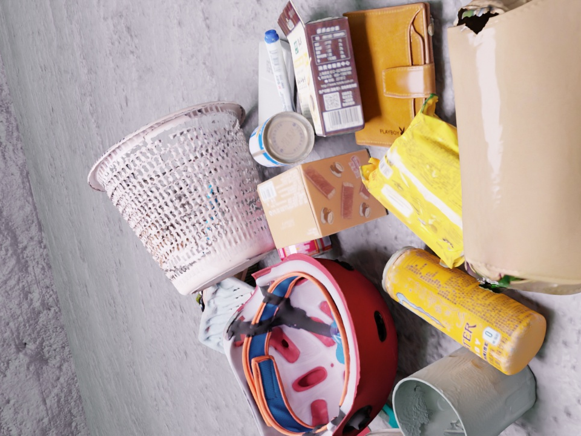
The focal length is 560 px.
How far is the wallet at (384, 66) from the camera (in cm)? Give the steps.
Edge pixels: (375, 9), (388, 147)
Physical size across the line of sight ≈ 13.0 cm
Size in pixels = sqrt((388 - 375)^2 + (147 - 9)^2) = 139 px
Depth = focal length * physical size / size in pixels = 560 * 13.0 / 139 = 52.4 cm
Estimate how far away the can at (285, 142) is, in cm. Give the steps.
Edge pixels: (249, 139), (314, 139)
Physical size across the line of sight ≈ 7.2 cm
Size in pixels = 314 - 249 = 65 px
Depth = focal length * physical size / size in pixels = 560 * 7.2 / 65 = 62.0 cm
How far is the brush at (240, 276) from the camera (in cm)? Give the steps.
Edge pixels: (198, 303), (252, 263)
Physical size across the line of sight ≈ 10.6 cm
Size in pixels = sqrt((252 - 198)^2 + (303 - 263)^2) = 67 px
Depth = focal length * physical size / size in pixels = 560 * 10.6 / 67 = 88.6 cm
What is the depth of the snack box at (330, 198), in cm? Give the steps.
Edge pixels: (257, 191), (370, 158)
Physical size across the line of sight ≈ 12.9 cm
Size in pixels = sqrt((370 - 257)^2 + (191 - 158)^2) = 118 px
Depth = focal length * physical size / size in pixels = 560 * 12.9 / 118 = 61.2 cm
